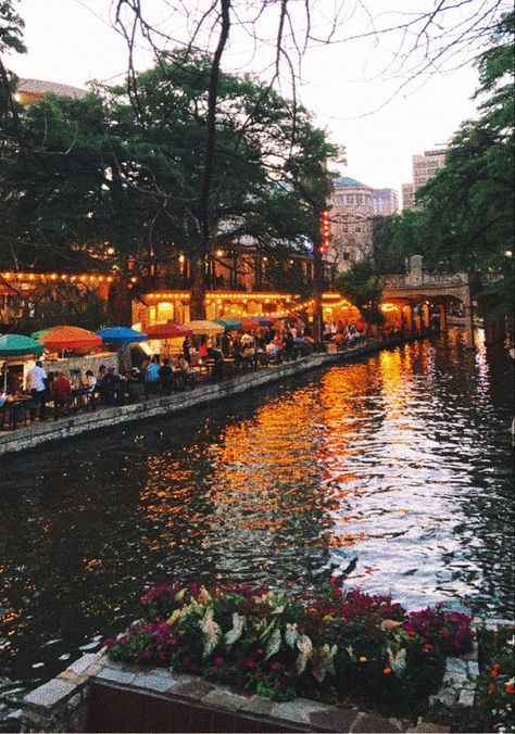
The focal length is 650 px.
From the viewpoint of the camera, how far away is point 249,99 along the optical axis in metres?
30.4

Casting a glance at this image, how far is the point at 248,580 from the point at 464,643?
394 centimetres

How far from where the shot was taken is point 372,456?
16.0 m

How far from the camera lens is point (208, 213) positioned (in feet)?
9.28

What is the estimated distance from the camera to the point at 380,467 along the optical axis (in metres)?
15.0

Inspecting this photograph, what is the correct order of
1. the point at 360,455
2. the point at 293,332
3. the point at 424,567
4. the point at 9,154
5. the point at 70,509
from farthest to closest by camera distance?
the point at 293,332, the point at 9,154, the point at 360,455, the point at 70,509, the point at 424,567

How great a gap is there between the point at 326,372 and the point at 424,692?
30.6 metres

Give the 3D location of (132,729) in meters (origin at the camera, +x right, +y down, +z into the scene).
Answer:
(-0.90, 2.60, 4.69)

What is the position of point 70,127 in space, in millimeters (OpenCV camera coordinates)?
(-6358, -8127, 22156)

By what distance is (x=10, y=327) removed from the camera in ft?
84.7

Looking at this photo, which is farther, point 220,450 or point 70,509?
point 220,450

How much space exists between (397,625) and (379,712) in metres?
0.76

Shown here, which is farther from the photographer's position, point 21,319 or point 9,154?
point 21,319

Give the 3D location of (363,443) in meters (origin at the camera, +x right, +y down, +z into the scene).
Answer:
(2.83, 2.05, 17.45)

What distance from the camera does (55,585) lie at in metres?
8.82

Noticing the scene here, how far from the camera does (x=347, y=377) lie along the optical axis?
32.7 metres

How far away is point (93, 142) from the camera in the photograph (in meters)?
24.5

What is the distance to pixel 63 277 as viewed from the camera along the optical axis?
3122cm

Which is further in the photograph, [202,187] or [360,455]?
[360,455]

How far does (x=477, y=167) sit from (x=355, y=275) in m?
31.4

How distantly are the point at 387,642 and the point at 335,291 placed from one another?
5271 cm

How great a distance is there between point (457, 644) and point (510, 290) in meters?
2.91

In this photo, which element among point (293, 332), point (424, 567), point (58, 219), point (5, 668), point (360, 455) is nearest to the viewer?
point (5, 668)
